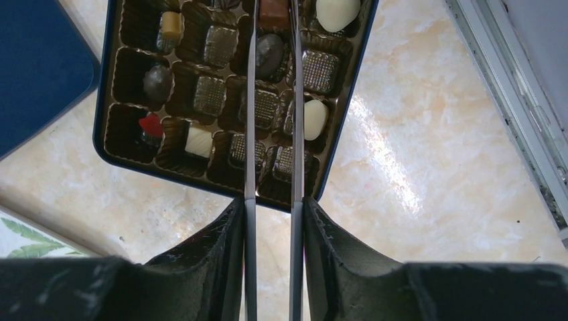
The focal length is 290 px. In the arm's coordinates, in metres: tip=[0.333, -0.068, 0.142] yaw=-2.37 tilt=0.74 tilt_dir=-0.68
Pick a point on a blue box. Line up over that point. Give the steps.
Blue box: at (101, 120)
Where the gripper would land: (293, 166)
Error right in the picture ≈ -0.146 m
Error up in the picture ≈ 0.042 m
Picture right, in the arm's axes = (cos(yaw), sin(yaw)) = (cos(-2.37), sin(-2.37)) = (-0.717, -0.697)
Picture up, in the arm's axes = (-sin(yaw), cos(yaw)) = (0.697, -0.717)
Move = error right × picture right + error up × picture up = -0.146 × (-0.717, -0.697) + 0.042 × (0.697, -0.717) = (0.134, 0.072) m
Target = tip + move = (0.333, -0.068) + (0.134, 0.072) = (0.467, 0.004) m
Distance to move = √(0.134² + 0.072²) = 0.152 m
Lined up before the move (within 0.02 m)? 0.152 ≥ 0.02, so no
